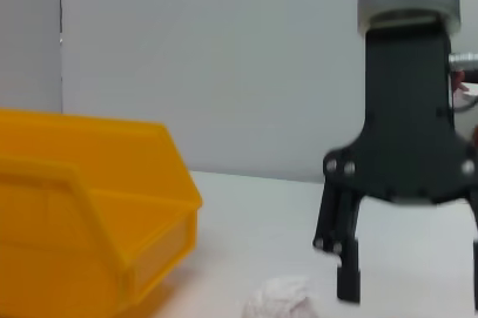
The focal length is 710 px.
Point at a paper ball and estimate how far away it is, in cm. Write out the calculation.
Position in the image: (282, 312)
Opposite edges: (244, 305), (314, 305)
Span in pixels = 314 - 244 = 70 px
True span ≈ 4.7 cm
Distance from the camera = focal length · true span / span in pixels = 710 · 4.7 / 70 = 47.7 cm
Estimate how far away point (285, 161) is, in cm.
86.1
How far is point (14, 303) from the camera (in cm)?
48.6
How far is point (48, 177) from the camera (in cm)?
45.6
